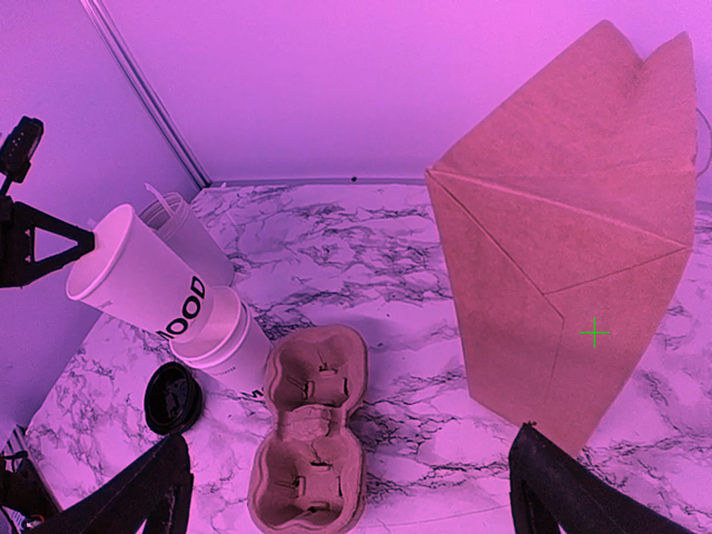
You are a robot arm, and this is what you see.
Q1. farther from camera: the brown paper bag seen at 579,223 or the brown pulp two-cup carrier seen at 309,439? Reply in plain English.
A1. Out of the brown paper bag seen at 579,223 and the brown pulp two-cup carrier seen at 309,439, the one further from the camera is the brown pulp two-cup carrier.

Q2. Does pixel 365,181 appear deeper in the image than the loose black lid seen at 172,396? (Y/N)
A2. Y.

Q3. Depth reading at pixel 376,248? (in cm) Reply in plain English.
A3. Pixel 376,248 is at a depth of 53.2cm.

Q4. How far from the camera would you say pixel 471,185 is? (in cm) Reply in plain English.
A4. The z-distance from the camera to pixel 471,185 is 15.5cm.

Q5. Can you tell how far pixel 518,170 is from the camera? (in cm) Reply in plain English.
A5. The distance from the camera to pixel 518,170 is 16.6cm.

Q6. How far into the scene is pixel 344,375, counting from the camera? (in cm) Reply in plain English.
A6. The distance between the camera and pixel 344,375 comes out to 39.9cm.

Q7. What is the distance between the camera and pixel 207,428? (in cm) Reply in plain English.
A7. Pixel 207,428 sits 42.0cm from the camera.

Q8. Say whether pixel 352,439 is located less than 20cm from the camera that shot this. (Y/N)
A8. N.

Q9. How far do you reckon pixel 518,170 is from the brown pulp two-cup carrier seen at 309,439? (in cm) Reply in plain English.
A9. Pixel 518,170 and the brown pulp two-cup carrier seen at 309,439 are 27.5cm apart.

